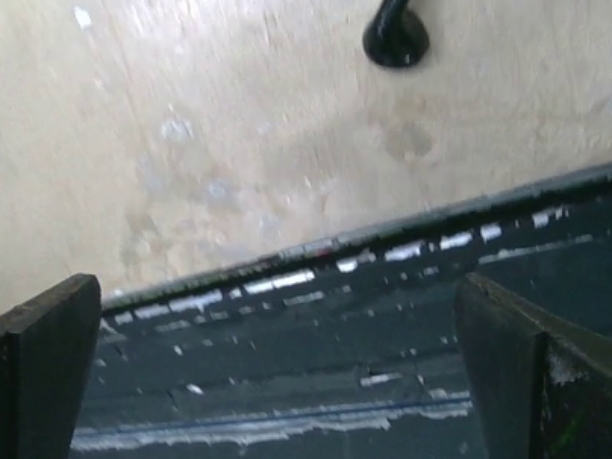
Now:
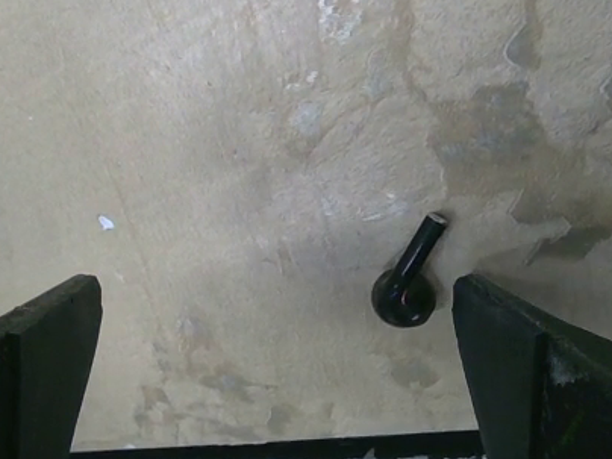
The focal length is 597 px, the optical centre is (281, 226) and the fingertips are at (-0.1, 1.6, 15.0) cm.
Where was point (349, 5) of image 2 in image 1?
out of view
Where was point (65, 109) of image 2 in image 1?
out of view
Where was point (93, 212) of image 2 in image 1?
[68, 7]
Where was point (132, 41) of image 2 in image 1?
out of view
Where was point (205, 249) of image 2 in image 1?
[187, 29]
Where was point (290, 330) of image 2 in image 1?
[279, 113]
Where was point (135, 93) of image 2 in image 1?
out of view
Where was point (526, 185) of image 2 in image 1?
out of view
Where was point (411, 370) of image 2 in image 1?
[405, 137]
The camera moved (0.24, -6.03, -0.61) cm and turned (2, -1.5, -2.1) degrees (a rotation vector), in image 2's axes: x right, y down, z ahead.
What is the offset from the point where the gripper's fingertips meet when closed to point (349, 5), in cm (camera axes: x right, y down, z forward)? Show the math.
In image 1: out of view, so can't triangulate
Estimated depth ≈ 13.4 cm
Right of the camera = (x - centre x) * depth / focal length = (349 - 281) * 13.4 / 597 = 1.5 cm
Down from the camera = (y - centre y) * depth / focal length = (5 - 226) * 13.4 / 597 = -5.0 cm
From the fingertips = (right, down, depth) - fingertips = (1.5, -5.0, 13.4) - (-0.1, 1.6, 15.0) = (1.6, -6.6, -1.6) cm
Between the fingers? no
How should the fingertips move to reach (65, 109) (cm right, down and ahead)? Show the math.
In image 1: out of view, so can't triangulate
Estimated depth ≈ 18.0 cm
Right of the camera = (x - centre x) * depth / focal length = (65 - 281) * 18.0 / 597 = -6.5 cm
Down from the camera = (y - centre y) * depth / focal length = (109 - 226) * 18.0 / 597 = -3.5 cm
From the fingertips = (right, down, depth) - fingertips = (-6.5, -3.5, 18.0) - (-0.1, 1.6, 15.0) = (-6.4, -5.1, 3.0) cm
Between the fingers? no
